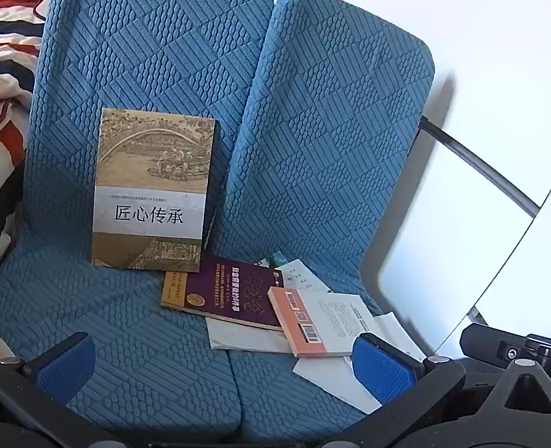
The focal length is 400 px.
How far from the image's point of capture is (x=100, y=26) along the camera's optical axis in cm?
53.5

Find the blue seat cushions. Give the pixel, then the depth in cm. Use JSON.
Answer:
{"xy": [121, 372], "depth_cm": 47.9}

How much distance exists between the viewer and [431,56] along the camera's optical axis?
2.135ft

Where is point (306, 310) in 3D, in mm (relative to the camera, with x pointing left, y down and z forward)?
(-58, 156, 715)

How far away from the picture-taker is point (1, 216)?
0.542 meters

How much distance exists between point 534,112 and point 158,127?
2.201 feet

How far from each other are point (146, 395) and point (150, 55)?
522mm

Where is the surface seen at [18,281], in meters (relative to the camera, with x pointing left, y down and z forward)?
(0.388, 0.084, 0.512)

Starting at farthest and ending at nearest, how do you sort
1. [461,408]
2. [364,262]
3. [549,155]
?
[364,262]
[549,155]
[461,408]

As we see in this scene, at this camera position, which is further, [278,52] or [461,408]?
[278,52]

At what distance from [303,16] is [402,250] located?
556 mm

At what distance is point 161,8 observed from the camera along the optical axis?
56.0 centimetres

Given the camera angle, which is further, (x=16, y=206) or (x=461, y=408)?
(x=16, y=206)

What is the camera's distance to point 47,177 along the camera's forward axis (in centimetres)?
62.1

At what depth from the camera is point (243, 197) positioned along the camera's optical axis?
712mm

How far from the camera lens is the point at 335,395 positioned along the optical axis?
0.580m

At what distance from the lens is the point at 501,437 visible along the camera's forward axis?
0.058m

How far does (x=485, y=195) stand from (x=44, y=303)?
79.1 centimetres
